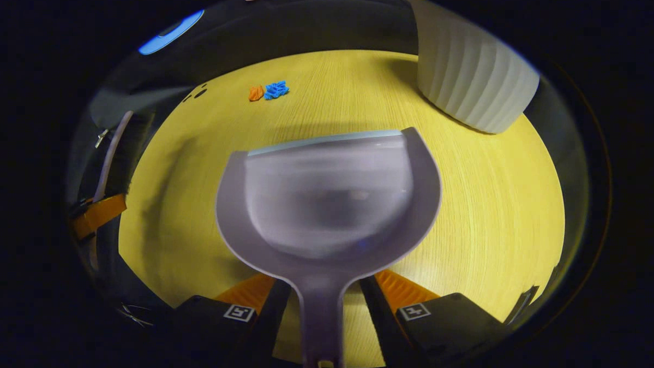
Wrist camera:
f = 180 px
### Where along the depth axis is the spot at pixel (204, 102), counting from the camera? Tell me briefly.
Somewhere near 32.7 cm.

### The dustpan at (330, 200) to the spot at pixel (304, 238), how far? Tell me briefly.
Roughly 4.7 cm in a straight line.

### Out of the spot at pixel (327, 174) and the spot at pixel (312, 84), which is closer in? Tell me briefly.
The spot at pixel (327, 174) is in front.

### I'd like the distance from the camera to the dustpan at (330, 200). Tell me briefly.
I'd estimate 16.2 cm.

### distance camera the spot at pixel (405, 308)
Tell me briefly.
The camera is 5.9 cm from the spot at pixel (405, 308).

